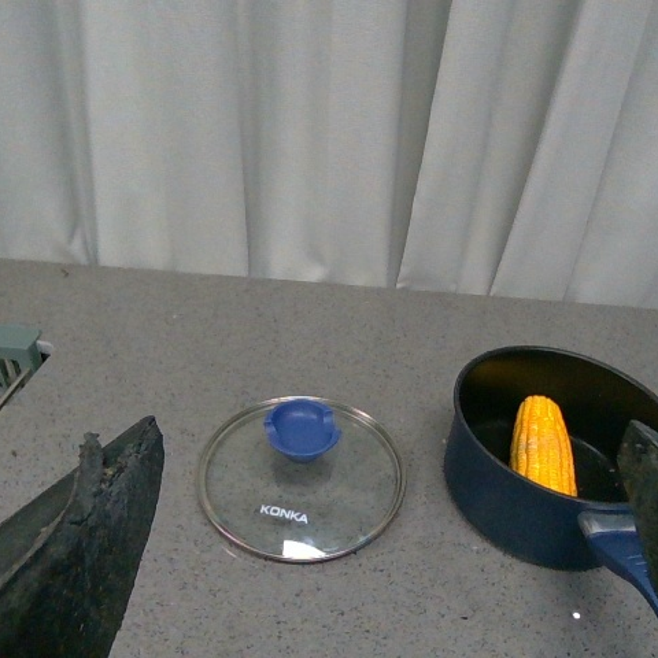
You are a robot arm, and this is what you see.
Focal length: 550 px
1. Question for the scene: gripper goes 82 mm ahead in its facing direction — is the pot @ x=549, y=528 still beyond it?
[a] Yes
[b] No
[a]
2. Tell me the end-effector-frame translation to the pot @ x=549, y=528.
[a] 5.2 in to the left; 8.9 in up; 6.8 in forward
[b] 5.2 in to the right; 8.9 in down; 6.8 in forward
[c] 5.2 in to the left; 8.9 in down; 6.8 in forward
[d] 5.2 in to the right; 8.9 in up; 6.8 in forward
[b]
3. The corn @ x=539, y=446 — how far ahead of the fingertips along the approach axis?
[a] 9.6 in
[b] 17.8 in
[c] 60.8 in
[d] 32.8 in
[a]
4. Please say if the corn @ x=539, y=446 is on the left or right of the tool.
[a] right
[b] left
[a]
